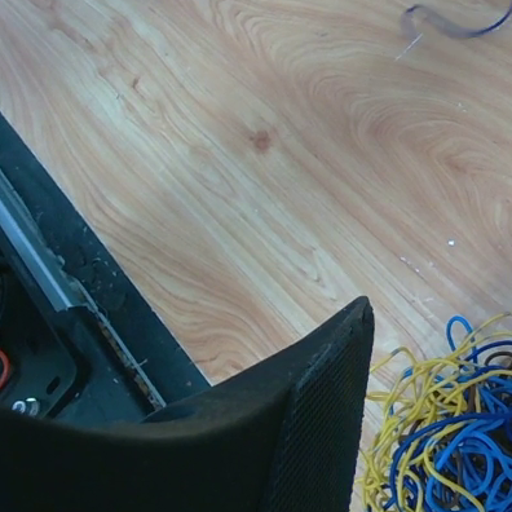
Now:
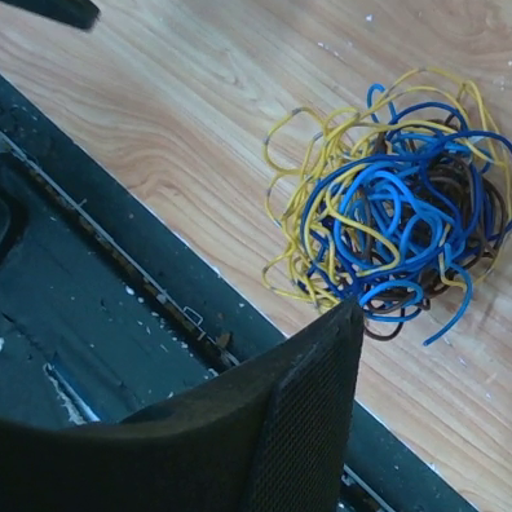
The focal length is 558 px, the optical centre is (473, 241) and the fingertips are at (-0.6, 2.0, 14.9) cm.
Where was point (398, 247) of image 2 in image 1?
[484, 504]
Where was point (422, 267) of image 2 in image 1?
out of view
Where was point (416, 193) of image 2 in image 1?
[505, 449]
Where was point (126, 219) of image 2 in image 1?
[182, 385]
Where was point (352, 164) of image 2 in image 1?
[449, 421]
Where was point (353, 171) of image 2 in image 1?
[451, 429]
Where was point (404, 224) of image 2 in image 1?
[492, 483]
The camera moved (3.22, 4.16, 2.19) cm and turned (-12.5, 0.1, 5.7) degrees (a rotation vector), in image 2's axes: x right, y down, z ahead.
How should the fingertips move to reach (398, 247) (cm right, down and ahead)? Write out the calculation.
In image 1: (484, 504)
Lens distortion: small
Corrected for the turn = (484, 504) rotated by (12.5, -0.1, -5.7) degrees = (501, 365)
Disparity in y = 365 - 247 = 118 px
Pixels from centre = 365 - 241 = 124 px
Depth = (focal length * move down - pixels from centre * move ahead) / disparity = (558 * 4.16 - 124 * 2.19) / 118 = (2321.28 - 271.56) / 118 = 2049.72 / 118 = 17.4 cm
Right of the camera = (x - centre x) * depth / focal length = (398 - 473) * 17.4 / 558 = -2.3 cm
Down from the camera = (y - centre y) * depth / focal length = (247 - 241) * 17.4 / 558 = 0.2 cm
From the fingertips = (right, down, depth) - fingertips = (-2.3, 0.2, 17.4) - (-0.6, 2.0, 14.9) = (-1.7, -1.8, 2.5) cm
Would closing now pinch that exact spot? no
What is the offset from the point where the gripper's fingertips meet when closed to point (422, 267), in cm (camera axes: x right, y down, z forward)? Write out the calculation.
In image 1: out of view, so can't triangulate
Depth: about 17.5 cm
Right of the camera = (x - centre x) * depth / focal length = (422 - 473) * 17.5 / 558 = -1.6 cm
Down from the camera = (y - centre y) * depth / focal length = (267 - 241) * 17.5 / 558 = 0.8 cm
From the fingertips = (right, down, depth) - fingertips = (-1.6, 0.8, 17.5) - (-0.6, 2.0, 14.9) = (-1.0, -1.2, 2.6) cm
Would closing now pinch that exact spot? no
